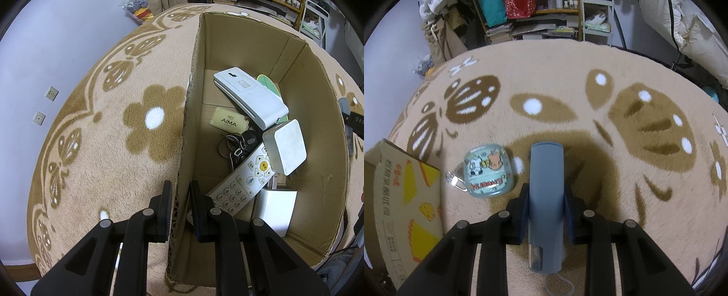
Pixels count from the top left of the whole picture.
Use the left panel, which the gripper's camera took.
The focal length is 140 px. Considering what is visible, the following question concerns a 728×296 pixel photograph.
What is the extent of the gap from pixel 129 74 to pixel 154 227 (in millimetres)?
271

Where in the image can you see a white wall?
[45,45]

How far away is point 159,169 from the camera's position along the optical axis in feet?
0.587

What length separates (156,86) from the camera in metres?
0.213

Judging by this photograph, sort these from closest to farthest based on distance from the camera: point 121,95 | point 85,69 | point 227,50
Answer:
1. point 227,50
2. point 121,95
3. point 85,69

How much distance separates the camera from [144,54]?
25.0 centimetres

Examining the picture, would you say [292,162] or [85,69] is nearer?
[292,162]

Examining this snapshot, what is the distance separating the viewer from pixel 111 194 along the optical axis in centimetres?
18.2

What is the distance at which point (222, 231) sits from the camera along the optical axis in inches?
2.37

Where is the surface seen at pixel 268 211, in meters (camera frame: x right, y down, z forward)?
(0.099, 0.070, 0.123)

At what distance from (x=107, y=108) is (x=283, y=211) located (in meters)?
0.312

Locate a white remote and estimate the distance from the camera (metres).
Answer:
(241, 184), 0.138 metres

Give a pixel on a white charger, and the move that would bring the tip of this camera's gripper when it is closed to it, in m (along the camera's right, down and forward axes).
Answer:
(274, 209), offset (0.107, 0.034, -0.009)

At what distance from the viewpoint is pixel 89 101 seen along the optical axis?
0.822 ft

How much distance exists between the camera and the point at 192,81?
0.078 metres

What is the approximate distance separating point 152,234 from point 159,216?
13mm

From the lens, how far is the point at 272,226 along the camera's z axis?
0.119 m

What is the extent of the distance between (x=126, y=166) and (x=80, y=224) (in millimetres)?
149

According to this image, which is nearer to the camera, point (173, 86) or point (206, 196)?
point (206, 196)

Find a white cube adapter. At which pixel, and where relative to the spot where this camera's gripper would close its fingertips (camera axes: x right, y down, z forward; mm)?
[286, 148], offset (109, -35, -18)

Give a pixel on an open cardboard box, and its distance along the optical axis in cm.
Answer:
[227, 45], 14.3 cm

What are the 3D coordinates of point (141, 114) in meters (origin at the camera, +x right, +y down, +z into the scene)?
(-0.060, -0.053, 0.205)

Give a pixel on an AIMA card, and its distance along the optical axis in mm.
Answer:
[228, 120], 176 mm
